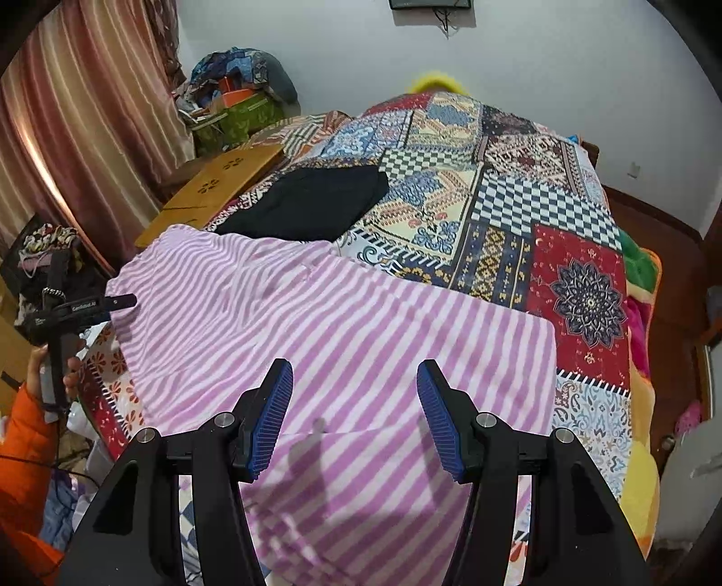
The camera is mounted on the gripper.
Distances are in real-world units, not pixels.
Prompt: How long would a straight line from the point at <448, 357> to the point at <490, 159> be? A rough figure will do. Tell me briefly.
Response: I'd say 42 cm.

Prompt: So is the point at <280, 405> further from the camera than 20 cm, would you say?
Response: no

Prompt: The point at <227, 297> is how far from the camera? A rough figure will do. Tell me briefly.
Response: I'd say 30 cm.

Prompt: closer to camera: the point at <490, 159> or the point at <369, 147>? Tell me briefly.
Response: The point at <490, 159> sits closer.

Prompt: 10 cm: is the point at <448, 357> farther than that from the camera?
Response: yes

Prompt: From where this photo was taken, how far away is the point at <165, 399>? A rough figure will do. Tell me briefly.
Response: 20 cm or so.

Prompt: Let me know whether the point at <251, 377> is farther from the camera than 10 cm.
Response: yes

